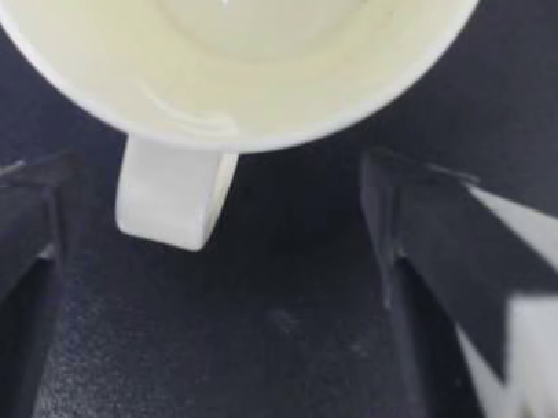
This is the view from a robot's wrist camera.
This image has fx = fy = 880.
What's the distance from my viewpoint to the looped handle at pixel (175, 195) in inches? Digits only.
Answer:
5.6
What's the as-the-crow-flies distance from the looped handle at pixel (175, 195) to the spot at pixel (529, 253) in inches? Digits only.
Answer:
2.8
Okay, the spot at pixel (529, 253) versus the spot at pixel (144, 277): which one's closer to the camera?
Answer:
spot at pixel (529, 253)
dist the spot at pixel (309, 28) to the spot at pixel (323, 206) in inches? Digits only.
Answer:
1.7
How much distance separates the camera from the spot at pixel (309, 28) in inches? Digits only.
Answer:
8.0
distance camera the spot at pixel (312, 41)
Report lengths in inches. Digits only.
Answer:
8.0
